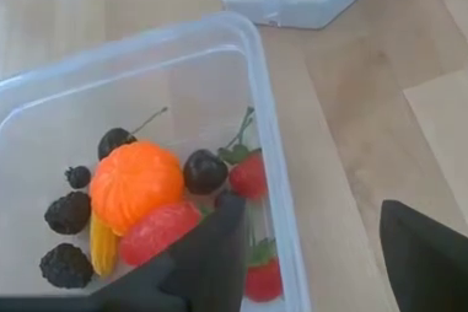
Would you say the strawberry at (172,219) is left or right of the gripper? left
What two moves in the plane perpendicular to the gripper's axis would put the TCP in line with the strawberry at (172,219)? left: 0.059 m, down: 0.034 m
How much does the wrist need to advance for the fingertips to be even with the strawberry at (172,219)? 0.069 m
